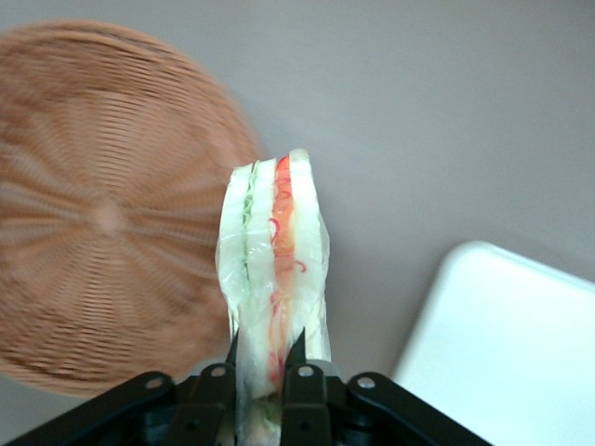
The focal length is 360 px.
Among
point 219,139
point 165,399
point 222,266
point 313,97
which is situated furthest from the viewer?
point 313,97

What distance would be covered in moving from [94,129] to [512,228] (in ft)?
1.27

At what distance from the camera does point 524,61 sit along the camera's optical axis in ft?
1.04

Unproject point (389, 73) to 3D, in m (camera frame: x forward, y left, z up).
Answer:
(0.318, -0.079, 0.136)

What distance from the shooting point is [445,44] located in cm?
31.5

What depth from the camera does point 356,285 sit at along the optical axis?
339mm

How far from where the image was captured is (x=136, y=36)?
261 mm

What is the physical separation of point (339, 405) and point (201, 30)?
322 mm

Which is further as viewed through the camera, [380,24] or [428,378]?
[428,378]

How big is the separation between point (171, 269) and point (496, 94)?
1.086ft

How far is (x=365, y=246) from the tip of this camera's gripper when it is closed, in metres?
0.19

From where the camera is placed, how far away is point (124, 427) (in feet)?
0.32

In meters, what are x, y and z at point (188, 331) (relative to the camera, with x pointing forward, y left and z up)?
(0.311, 0.097, -0.090)

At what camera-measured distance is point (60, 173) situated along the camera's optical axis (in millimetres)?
316

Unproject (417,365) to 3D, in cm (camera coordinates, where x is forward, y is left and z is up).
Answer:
(34.5, -11.3, -13.2)

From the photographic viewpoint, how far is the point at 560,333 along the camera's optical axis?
34.1 cm

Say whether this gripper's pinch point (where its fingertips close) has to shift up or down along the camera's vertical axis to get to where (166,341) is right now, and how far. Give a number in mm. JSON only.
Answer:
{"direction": "down", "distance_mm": 48}

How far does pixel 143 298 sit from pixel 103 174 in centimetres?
11.6

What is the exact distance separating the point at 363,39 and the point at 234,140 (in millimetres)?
149

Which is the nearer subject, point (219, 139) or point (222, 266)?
point (222, 266)

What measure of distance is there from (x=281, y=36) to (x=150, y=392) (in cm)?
30.2

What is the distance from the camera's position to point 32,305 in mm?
324

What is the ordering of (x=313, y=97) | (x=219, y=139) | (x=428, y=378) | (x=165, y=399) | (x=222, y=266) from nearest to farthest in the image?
(x=165, y=399) → (x=222, y=266) → (x=219, y=139) → (x=313, y=97) → (x=428, y=378)

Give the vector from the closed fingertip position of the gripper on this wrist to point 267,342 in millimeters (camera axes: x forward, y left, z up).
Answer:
(-33, 0, 11)

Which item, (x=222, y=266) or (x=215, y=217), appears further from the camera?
(x=215, y=217)

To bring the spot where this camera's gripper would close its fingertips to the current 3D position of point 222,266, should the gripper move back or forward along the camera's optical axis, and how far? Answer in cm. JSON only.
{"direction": "back", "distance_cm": 1.8}

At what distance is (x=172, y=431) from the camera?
8.4cm
